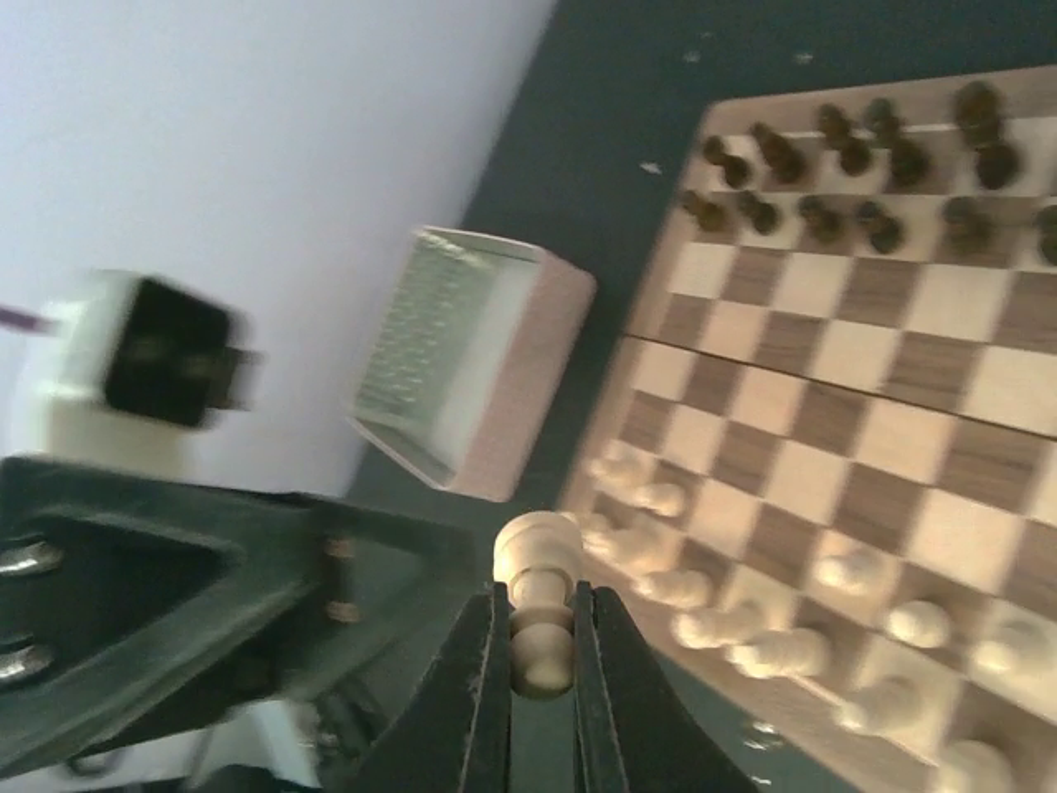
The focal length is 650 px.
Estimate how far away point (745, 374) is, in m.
0.310
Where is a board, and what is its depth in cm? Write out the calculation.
Location: (838, 397)
Edge pixels: (809, 94), (809, 752)
Apparent span = 752 - 94 = 658 px
Physical span: about 30.3 cm
Distance = focal length * physical span / apparent span = 650 * 30.3 / 658 = 29.9 cm
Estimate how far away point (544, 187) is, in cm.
50.7
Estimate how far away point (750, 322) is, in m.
0.315
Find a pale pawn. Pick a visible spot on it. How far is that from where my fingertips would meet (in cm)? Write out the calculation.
Where the fingertips would meet: pixel (540, 623), depth: about 9.6 cm
Pale pawn: pixel (919, 623), depth: about 22.8 cm
Forward = object depth - fingertip depth = 22.8 - 9.6 = 13.2 cm
Right of the fingertips: about 13.9 cm
Down from the fingertips: about 4.7 cm
Total distance = sqrt(forward^2 + right^2 + down^2) = sqrt(13.2^2 + 13.9^2 + 4.7^2) = 19.7 cm
